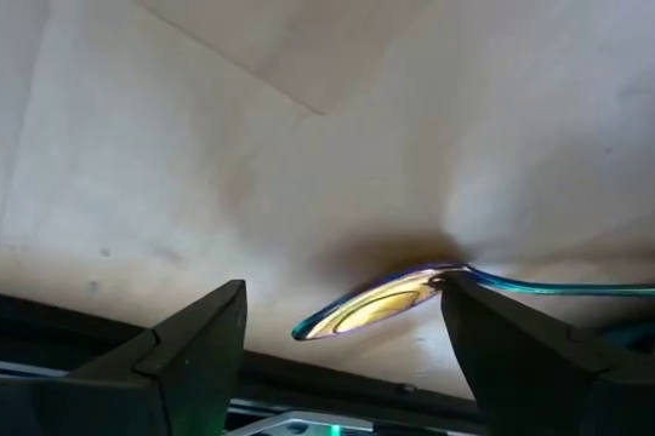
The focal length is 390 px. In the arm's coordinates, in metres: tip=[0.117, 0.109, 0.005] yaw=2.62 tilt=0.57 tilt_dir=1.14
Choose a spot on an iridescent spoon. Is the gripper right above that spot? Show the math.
Iridescent spoon: at (392, 296)
Spot straight below the gripper: (339, 272)
Gap right in the picture ≈ 0.017 m
Gap up in the picture ≈ -0.009 m
Picture right, in the arm's axes = (cos(yaw), sin(yaw)) = (cos(2.62), sin(2.62)) = (-0.867, 0.498)
Picture up, in the arm's axes = (-sin(yaw), cos(yaw)) = (-0.498, -0.867)
Move = gap right × picture right + gap up × picture up = 0.017 × (-0.867, 0.498) + (-0.009) × (-0.498, -0.867) = (-0.010, 0.016) m
Goal = tip + move = (0.117, 0.109) + (-0.010, 0.016) = (0.107, 0.125) m
Length of the move = √((-0.010)² + 0.016²) = 0.019 m
Lined up (within 0.02 m)? 0.019 < 0.02, so yes
